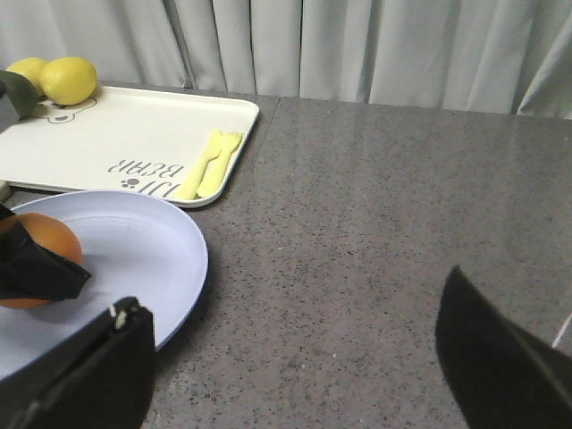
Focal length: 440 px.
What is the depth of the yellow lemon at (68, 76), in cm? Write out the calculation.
True size: about 6.7 cm
Edge pixels: (68, 57), (68, 105)
Size in pixels = 105 - 57 = 48 px
Depth = focal length * true size / size in pixels = 440 * 6.7 / 48 = 61.4 cm
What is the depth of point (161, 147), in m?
0.567
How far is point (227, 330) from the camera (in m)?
0.349
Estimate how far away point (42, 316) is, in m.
0.354
